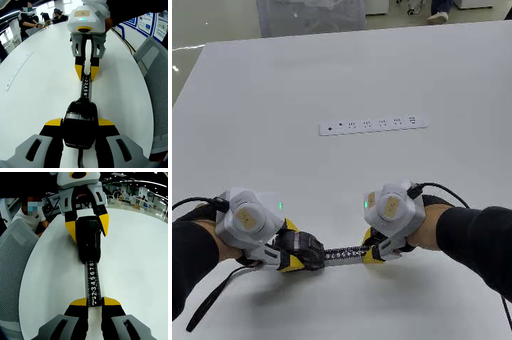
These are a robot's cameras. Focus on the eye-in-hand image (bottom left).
1. I want to know how far pixel (x=110, y=300) is from the camera.
(A) 5.0 inches
(B) 7.9 inches
(C) 3.2 inches
(C) 3.2 inches
2. Pixel (x=131, y=284) is how far from the camera?
(A) 4.7 inches
(B) 10.2 inches
(C) 22.2 inches
(D) 48.5 inches
(A) 4.7 inches
3. Determine whether the black tape measure case at (x=89, y=238) is positioned at a distance of less than 2 inches from the camera.
(A) No
(B) Yes
(A) No
4. Where along the depth axis is pixel (x=148, y=254), counting from the camera?
(A) 2.8 inches
(B) 28.1 inches
(C) 13.1 inches
(D) 6.1 inches
(D) 6.1 inches
5. If I'm looking through this camera, how far away is pixel (x=68, y=303)?
(A) 1.1 inches
(B) 4.7 inches
(C) 2.3 inches
(B) 4.7 inches
6. Check which of pixel (x=144, y=237) and pixel (x=41, y=237) is farther from the camera.
(A) pixel (x=144, y=237)
(B) pixel (x=41, y=237)
(B) pixel (x=41, y=237)
7. What's the range from the camera to pixel (x=131, y=264)?
(A) 23.2 inches
(B) 5.8 inches
(C) 11.6 inches
(B) 5.8 inches
